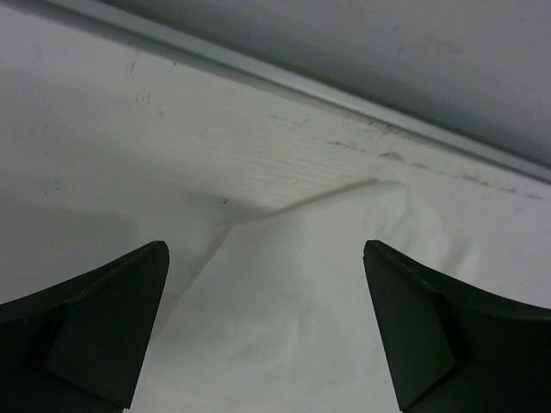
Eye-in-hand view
Find the distance between the grey rail at x=344, y=95 and the camera. A rough figure will do. -> 0.24 m
If you stretched a string from the grey rail at x=344, y=95 straight to the t-shirt at x=301, y=292, how long would it be? A rough figure will do. -> 0.14 m
please estimate depth for the t-shirt at x=301, y=292
A rough figure will do. -> 0.21 m
how far between the surface at x=300, y=381 and the surface at x=269, y=104
A rough figure will do. -> 0.17 m
What's the range from the camera to the surface at x=374, y=199? A rough figure will do. -> 0.23 m
Does the surface at x=520, y=272 lie beyond 0.6 m of the camera? Answer yes or no. -> No
State how much farther from the camera the surface at x=300, y=381 is than the surface at x=467, y=312. A rough figure will do. -> 0.14 m
Where along the depth axis is the surface at x=269, y=104, counting from the camera? A rough figure will do. -> 0.21 m
